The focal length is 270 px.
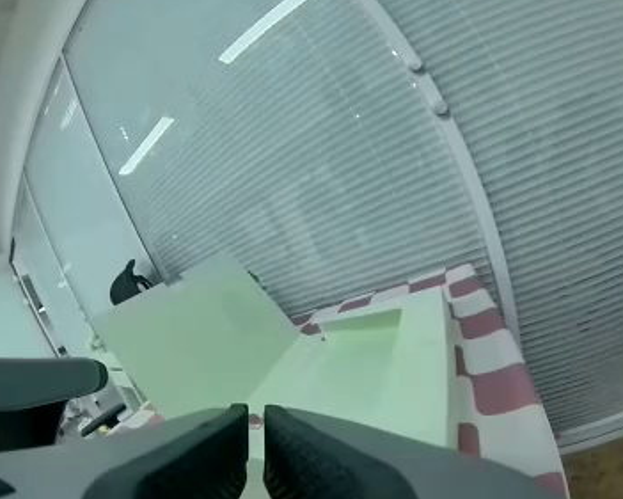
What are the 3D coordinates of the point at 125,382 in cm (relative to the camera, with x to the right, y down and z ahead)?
(-98.0, 72.1, 110.8)

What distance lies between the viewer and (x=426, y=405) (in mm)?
209

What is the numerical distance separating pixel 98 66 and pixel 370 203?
1.245 m

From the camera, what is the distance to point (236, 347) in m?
0.426

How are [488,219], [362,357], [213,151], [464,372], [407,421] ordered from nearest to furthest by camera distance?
[407,421] < [464,372] < [362,357] < [488,219] < [213,151]

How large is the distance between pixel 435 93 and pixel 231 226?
2.134ft

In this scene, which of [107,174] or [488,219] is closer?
[488,219]

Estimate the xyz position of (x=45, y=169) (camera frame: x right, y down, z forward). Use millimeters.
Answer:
(-1638, -564, 1157)

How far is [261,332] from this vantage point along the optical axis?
48.3cm

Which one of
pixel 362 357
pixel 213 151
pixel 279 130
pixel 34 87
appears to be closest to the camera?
pixel 362 357

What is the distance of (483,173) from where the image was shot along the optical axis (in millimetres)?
562

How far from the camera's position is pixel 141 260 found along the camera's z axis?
1005mm

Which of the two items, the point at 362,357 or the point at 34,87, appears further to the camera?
the point at 34,87

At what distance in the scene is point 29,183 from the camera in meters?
1.293

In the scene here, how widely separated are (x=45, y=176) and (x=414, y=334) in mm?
2072

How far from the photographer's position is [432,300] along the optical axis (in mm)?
394

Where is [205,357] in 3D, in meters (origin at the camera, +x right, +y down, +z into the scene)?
(-0.161, 0.169, 0.371)

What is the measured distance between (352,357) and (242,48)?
32.21 inches

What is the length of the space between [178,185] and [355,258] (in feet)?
2.081

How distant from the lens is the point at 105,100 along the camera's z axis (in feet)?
2.779

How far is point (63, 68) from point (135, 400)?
186.5cm

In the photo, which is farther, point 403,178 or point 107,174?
point 107,174

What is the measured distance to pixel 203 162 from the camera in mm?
790
